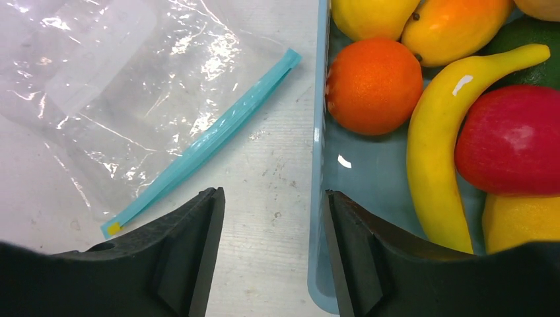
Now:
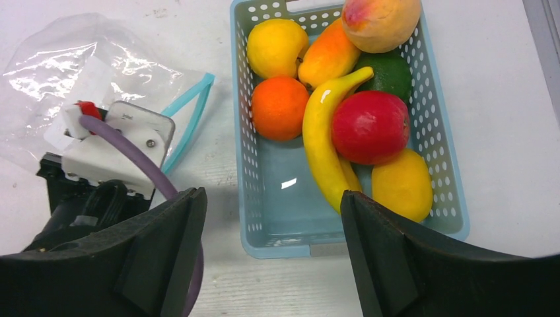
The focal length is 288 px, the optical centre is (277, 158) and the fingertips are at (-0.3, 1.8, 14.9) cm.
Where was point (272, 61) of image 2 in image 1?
[377, 12]
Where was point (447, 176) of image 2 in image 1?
out of view
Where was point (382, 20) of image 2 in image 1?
out of view
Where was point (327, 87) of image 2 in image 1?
[467, 70]
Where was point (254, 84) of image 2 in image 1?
[334, 44]
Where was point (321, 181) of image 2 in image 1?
[428, 213]
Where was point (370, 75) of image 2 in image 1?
[542, 59]
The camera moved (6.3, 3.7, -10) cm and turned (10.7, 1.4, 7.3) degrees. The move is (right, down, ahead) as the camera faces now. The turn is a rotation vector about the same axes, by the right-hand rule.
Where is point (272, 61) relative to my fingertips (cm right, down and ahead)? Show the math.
In image 1: (377, 12)
Lens distortion: small
Without the rotation = (377, 12) rotated by (-10.7, -1.4, -7.3) degrees = (348, 65)
Disparity in x = 348 - 272 = 76 px
Pixels from centre = 348 - 277 = 71 px
Depth = (focal length × move right - pixels from centre × move ahead) / disparity = (288 × 6.3 - 71 × (-10)) / 76 = (1814.4 - (-710)) / 76 = 2524.4 / 76 = 33.2 cm
Right of the camera = (x - centre x) × depth / focal length = (272 - 277) × 33.2 / 288 = -0.6 cm
Down from the camera = (y - centre y) × depth / focal length = (61 - 158) × 33.2 / 288 = -11.2 cm
From the fingertips = (right, down, depth) - fingertips = (-0.6, -11.2, 33.2) - (-0.3, 1.8, 14.9) = (-0.3, -13.0, 18.3) cm
Between the fingers? no
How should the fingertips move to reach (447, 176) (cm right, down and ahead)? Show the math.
In image 1: out of view, so can't triangulate
Depth by eye ≈ 27.4 cm
Right of the camera = (x - centre x) × depth / focal length = (447 - 277) × 27.4 / 288 = 16.2 cm
Down from the camera = (y - centre y) × depth / focal length = (176 - 158) × 27.4 / 288 = 1.7 cm
From the fingertips = (right, down, depth) - fingertips = (16.2, 1.7, 27.4) - (-0.3, 1.8, 14.9) = (16.5, -0.1, 12.5) cm
Between the fingers? no
